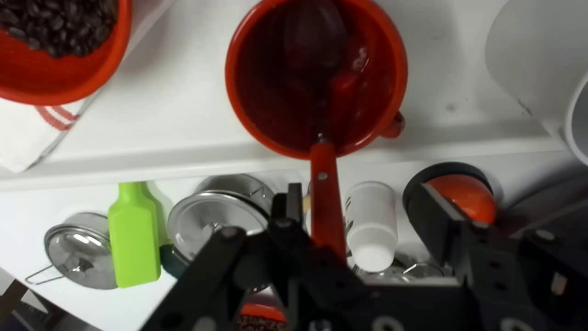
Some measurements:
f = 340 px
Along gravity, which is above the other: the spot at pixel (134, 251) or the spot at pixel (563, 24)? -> The spot at pixel (563, 24).
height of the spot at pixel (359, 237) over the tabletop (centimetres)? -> 6.1 cm.
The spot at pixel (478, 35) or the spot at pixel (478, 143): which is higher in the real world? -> The spot at pixel (478, 143).
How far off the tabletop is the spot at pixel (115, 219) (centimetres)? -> 3.4 cm.
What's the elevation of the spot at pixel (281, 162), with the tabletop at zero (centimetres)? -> 2.0 cm.
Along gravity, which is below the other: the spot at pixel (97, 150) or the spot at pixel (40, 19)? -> The spot at pixel (97, 150).
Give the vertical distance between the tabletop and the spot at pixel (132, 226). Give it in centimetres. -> 3.1 cm.
